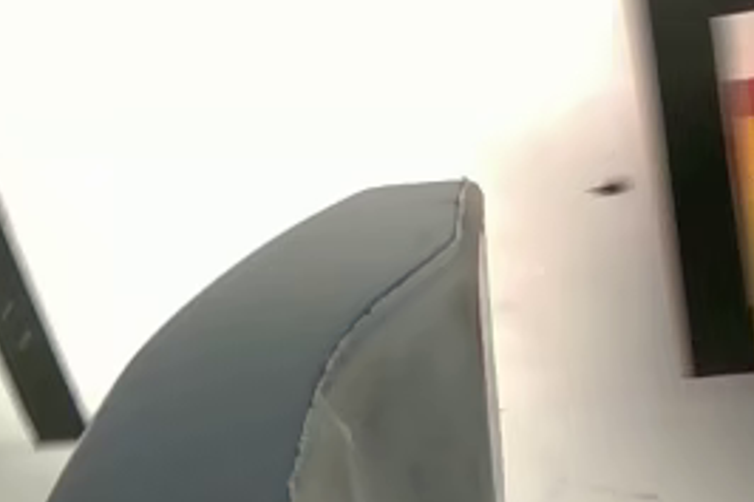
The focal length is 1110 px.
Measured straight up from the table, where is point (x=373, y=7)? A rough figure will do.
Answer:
0 inches
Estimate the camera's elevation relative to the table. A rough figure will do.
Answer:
10 inches
